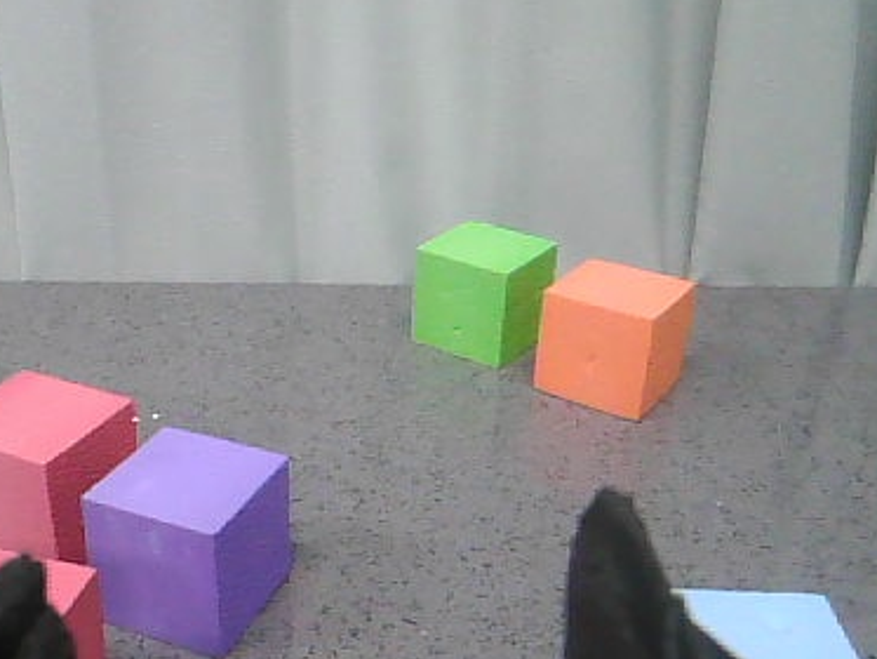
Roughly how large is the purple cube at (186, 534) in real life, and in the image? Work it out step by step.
True span ~ 8.3 cm
Edge pixels: (160, 639), (210, 438)
Span in the image = sqrt((210 - 160)**2 + (639 - 438)**2) = 207 px
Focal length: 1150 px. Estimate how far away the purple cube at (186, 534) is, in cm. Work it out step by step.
Depth = focal length * true span / span in the image = 1150 * 8.3 / 207 = 46.1 cm
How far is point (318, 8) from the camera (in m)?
0.707
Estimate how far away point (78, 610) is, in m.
0.395
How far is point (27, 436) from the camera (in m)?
0.482
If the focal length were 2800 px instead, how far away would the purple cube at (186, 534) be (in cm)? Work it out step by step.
Depth = focal length * true span / span in the image = 2800 * 8.3 / 207 = 112.3 cm
